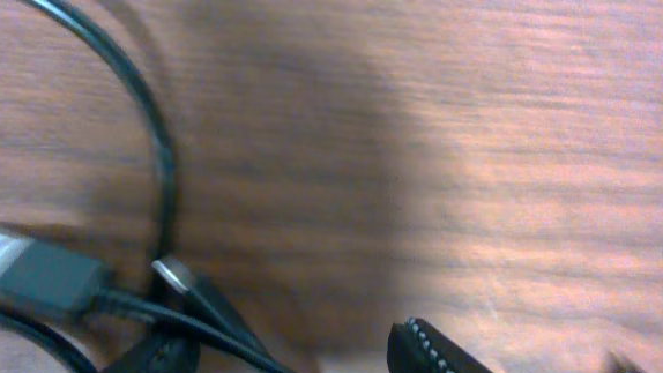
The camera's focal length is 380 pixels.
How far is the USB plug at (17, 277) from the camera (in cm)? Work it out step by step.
True size ~ 1.6 cm
Opposite edges: (10, 299), (32, 238)
Size in the image = sqrt((32 - 10)**2 + (299 - 238)**2) = 65 px
Depth = focal length * true size / size in the image = 380 * 1.6 / 65 = 9.4 cm
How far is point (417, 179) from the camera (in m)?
0.11
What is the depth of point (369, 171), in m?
0.11
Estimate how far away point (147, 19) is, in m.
0.10
